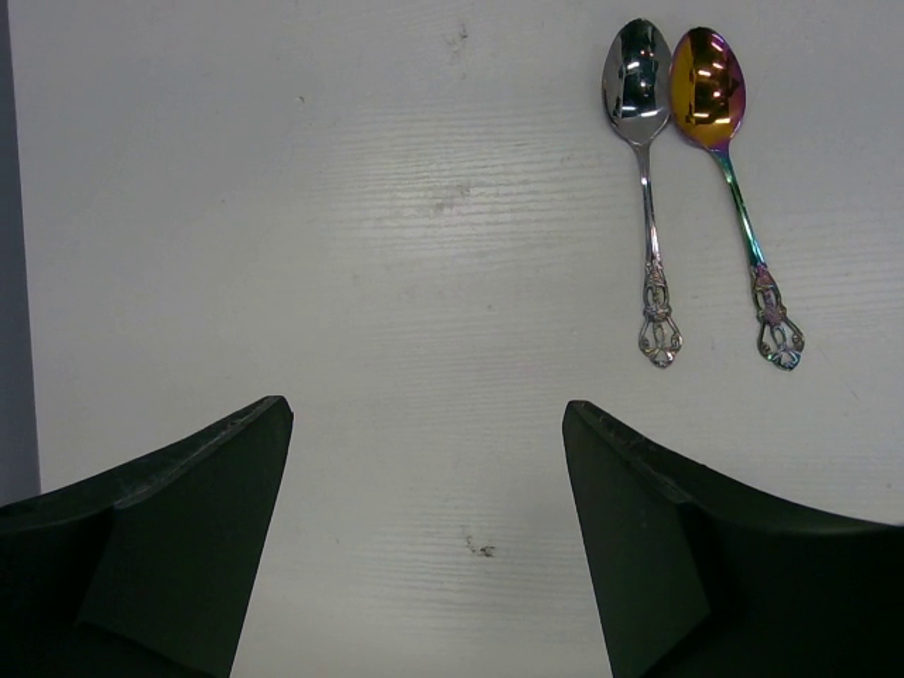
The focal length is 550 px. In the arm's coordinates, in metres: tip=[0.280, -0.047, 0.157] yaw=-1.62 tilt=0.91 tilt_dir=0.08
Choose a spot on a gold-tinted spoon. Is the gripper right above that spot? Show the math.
Gold-tinted spoon: pixel (708, 78)
Spot straight below the gripper: (481, 383)
Offset right in the picture ~ 0.106 m
Offset up in the picture ~ 0.141 m
Picture right, in the arm's axes = (cos(yaw), sin(yaw)) = (cos(-1.62), sin(-1.62)) = (-0.049, -0.999)
Picture up, in the arm's axes = (-sin(yaw), cos(yaw)) = (0.999, -0.049)
Move = offset right * picture right + offset up * picture up = 0.106 * (-0.049, -0.999) + 0.141 * (0.999, -0.049) = (0.136, -0.113) m
Goal = tip + move = (0.280, -0.047) + (0.136, -0.113) = (0.416, -0.160) m
Length of the move = sqrt(0.136**2 + (-0.113)**2) = 0.177 m
Lined up (within 0.02 m)? 0.177 >= 0.02, so no
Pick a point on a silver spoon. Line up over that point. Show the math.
Silver spoon: pixel (639, 62)
Spot straight below the gripper: (481, 383)
Offset right in the picture ~ 0.076 m
Offset up in the picture ~ 0.150 m
Picture right, in the arm's axes = (cos(yaw), sin(yaw)) = (cos(-1.62), sin(-1.62)) = (-0.049, -0.999)
Picture up, in the arm's axes = (-sin(yaw), cos(yaw)) = (0.999, -0.049)
Move = offset right * picture right + offset up * picture up = 0.076 * (-0.049, -0.999) + 0.150 * (0.999, -0.049) = (0.146, -0.083) m
Goal = tip + move = (0.280, -0.047) + (0.146, -0.083) = (0.426, -0.130) m
Length of the move = sqrt(0.146**2 + (-0.083)**2) = 0.168 m
Lined up already (within 0.02 m)? 0.168 >= 0.02, so no
